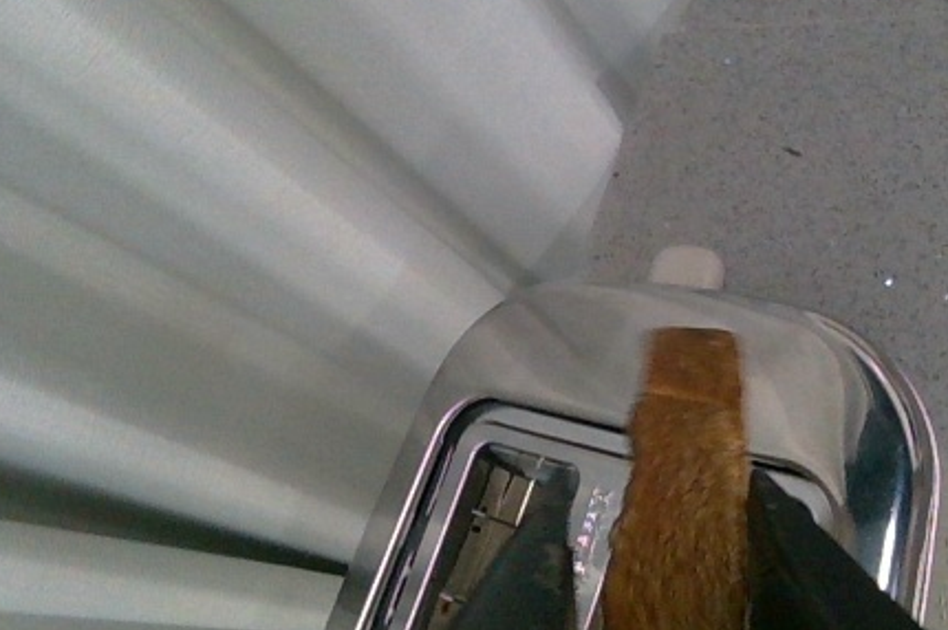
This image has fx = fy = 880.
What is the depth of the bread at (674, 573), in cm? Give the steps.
Physical size: about 1.4 cm
Endpoints: (610, 566), (746, 582)
Size in the image = sqrt((746 - 610)^2 + (582 - 566)^2) = 137 px
Depth = focal length * physical size / size in the image = 880 * 1.4 / 137 = 9.0 cm
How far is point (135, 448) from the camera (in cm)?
31.4
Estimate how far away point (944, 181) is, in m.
0.41
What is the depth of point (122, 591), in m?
0.31
